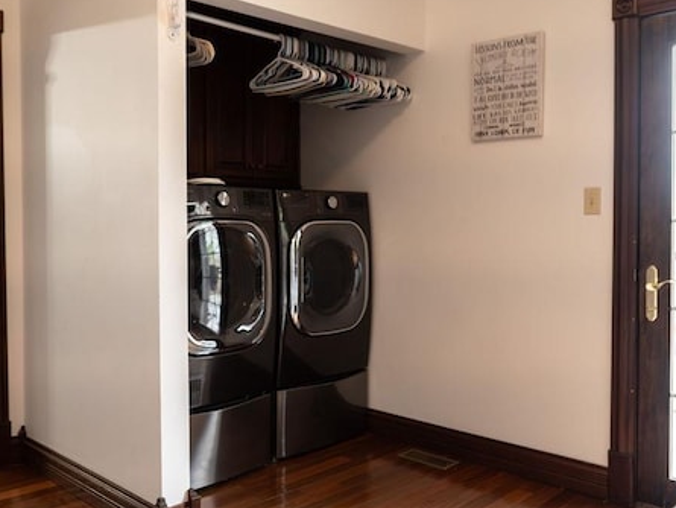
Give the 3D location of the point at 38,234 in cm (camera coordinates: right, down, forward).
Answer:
(-137, -9, 311)

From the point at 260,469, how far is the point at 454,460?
93 cm

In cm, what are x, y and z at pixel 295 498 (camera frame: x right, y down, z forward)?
(-18, 101, 288)

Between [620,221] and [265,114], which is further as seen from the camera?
[265,114]

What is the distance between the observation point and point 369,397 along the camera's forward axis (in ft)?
12.3

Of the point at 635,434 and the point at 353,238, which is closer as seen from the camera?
the point at 635,434

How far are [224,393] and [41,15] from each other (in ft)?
6.12

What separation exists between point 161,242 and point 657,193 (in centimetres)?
191

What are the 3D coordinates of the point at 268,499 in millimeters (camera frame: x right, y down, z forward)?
(-290, 1013, 2857)

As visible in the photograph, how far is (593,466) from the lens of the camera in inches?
116

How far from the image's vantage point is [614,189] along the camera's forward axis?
113 inches

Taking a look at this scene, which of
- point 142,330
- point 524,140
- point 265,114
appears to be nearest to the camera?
point 142,330

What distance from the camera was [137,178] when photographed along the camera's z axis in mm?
2495

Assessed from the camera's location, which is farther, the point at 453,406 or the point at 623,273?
the point at 453,406

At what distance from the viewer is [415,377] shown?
3.55 m

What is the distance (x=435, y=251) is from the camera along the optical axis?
11.3 feet

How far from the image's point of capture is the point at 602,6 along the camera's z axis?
9.46 ft

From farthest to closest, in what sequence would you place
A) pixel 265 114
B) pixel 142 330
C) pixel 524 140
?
pixel 265 114
pixel 524 140
pixel 142 330

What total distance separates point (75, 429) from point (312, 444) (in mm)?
1139

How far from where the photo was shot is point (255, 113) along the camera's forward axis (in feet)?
12.0

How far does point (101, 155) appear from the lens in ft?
8.84

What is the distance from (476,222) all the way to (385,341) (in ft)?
2.71

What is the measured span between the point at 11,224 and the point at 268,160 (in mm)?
1337
